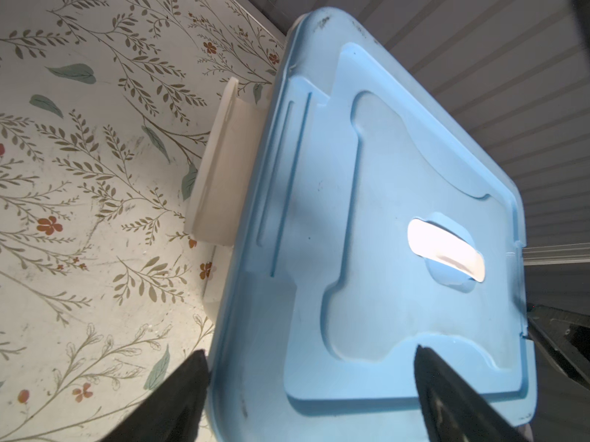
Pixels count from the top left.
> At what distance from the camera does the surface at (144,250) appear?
around 24.7 cm
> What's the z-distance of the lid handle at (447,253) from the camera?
around 19.1 cm
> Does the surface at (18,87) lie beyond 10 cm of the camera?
yes
